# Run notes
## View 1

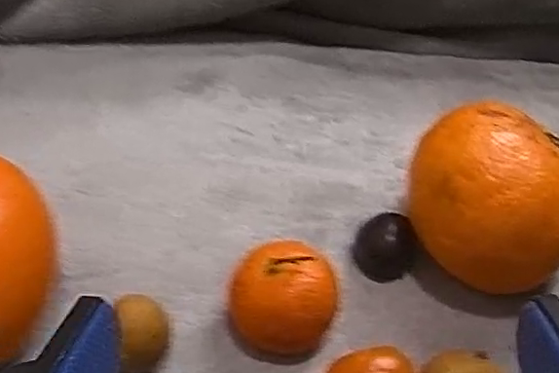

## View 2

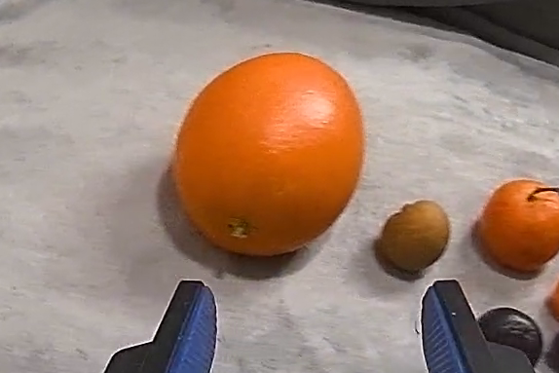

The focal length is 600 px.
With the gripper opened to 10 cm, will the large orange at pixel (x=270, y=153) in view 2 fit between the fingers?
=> yes
